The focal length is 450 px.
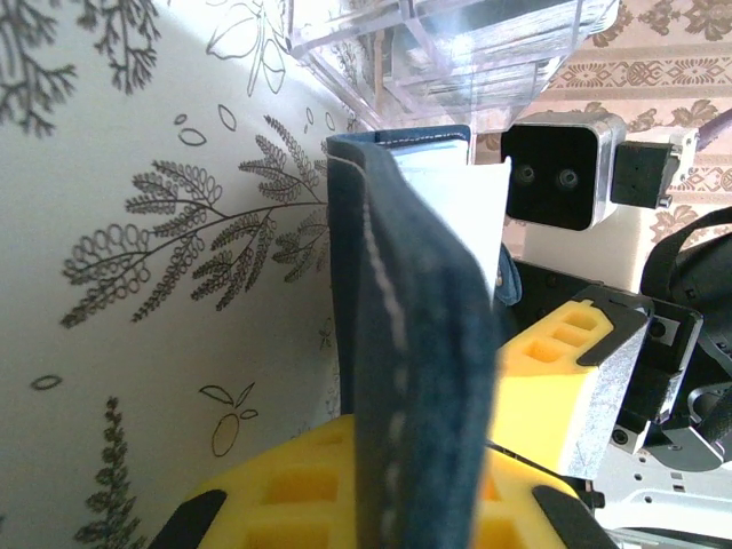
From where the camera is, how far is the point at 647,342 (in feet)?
0.550

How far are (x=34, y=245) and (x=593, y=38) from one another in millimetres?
738

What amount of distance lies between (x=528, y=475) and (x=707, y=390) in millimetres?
237

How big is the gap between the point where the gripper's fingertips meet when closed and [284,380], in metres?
0.027

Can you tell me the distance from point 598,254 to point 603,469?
0.992ft

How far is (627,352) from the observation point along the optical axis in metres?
0.137

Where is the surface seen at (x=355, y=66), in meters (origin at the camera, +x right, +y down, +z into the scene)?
(-0.004, -0.060, 0.129)

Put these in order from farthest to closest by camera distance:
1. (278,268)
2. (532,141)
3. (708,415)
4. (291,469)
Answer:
1. (708,415)
2. (532,141)
3. (278,268)
4. (291,469)

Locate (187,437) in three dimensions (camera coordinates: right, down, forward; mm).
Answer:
(-30, 27, 73)

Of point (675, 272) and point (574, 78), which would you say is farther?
point (574, 78)

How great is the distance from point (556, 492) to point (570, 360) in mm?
74

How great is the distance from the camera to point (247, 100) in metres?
0.082

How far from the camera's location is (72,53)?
0.160ft

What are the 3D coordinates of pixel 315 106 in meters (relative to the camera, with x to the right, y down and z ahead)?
(-0.014, -0.042, 0.110)

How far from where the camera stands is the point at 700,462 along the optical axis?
24.9 centimetres

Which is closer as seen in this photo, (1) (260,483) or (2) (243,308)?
(1) (260,483)

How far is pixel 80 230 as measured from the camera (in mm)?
52

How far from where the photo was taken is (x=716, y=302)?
20.1 centimetres

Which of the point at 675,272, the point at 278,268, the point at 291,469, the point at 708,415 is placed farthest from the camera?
the point at 708,415

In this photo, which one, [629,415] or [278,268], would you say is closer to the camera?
[278,268]

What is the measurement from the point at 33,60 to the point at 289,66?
0.192 feet

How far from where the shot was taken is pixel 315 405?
127 millimetres

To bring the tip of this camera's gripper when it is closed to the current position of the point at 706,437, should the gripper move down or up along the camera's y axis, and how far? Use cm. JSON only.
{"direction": "down", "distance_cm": 5.4}

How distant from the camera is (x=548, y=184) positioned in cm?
17.4

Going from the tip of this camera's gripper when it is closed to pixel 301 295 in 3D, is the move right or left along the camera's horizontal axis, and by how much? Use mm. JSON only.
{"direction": "left", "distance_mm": 19}

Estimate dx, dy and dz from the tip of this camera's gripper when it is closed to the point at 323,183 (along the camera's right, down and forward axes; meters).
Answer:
(-0.014, -0.059, 0.026)

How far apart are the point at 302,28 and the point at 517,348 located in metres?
0.105
